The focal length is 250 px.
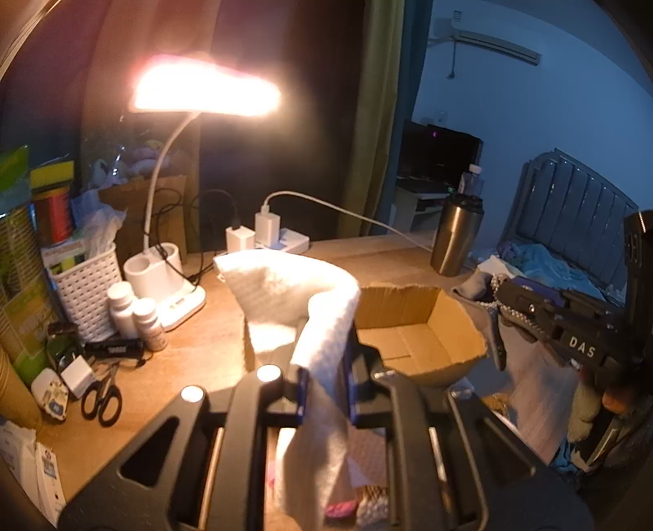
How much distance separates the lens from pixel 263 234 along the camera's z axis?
44.2cm

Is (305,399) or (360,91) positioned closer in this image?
(305,399)

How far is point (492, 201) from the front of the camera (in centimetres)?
169.4

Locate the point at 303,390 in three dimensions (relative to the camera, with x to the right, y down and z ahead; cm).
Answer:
(-0.7, 4.2, 7.6)

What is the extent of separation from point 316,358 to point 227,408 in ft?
0.119

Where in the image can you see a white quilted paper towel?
(285, 286)

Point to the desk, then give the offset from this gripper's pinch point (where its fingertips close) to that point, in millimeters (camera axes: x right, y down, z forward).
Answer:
(204,339), offset (-151, 61, 148)

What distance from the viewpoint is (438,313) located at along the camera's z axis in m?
0.327

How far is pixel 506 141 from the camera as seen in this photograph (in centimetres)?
144.0

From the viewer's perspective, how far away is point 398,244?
0.594 meters

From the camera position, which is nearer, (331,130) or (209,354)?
(209,354)

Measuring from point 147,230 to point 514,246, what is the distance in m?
2.050

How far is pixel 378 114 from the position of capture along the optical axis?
837mm

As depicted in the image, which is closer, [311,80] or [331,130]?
[311,80]

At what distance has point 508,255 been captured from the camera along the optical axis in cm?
141.3

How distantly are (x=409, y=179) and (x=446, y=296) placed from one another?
133.9 centimetres

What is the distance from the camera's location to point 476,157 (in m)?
1.443

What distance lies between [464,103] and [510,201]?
89.6 centimetres

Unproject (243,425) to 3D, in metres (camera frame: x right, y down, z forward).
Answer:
(-0.022, 0.044, 0.054)
